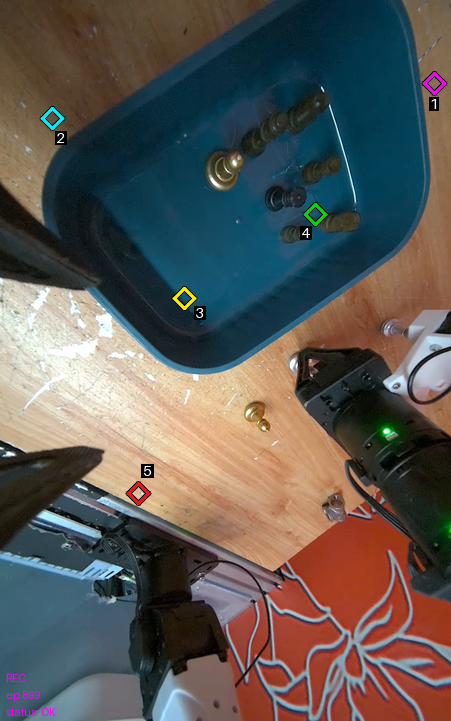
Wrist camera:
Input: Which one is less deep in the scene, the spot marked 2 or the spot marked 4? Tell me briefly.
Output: Closer: the spot marked 2
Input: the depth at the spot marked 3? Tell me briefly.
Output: Roughly 9.4 in from the viewpoint.
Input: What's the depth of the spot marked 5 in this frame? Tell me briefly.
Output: I'd estimate 12.6 in.
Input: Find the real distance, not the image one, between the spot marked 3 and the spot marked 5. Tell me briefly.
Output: approx 9.9 in
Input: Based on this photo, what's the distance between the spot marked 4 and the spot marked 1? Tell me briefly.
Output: Best guess: 5.8 in.
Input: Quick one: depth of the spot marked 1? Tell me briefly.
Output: Its depth is about 8.9 in.
